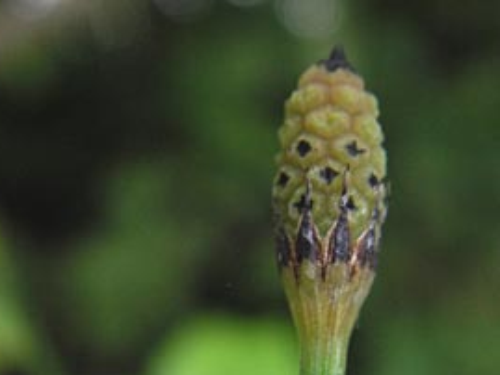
Q: In the real world, how wide is the yellow-green cone at pixel (329, 195)?
A: Around 6 mm.
Q: What's the end-to-end length of the yellow-green cone at pixel (329, 195)?
A: Around 16 mm.
Q: distance camera the yellow-green cone at pixel (329, 195)
A: Around 116 mm.
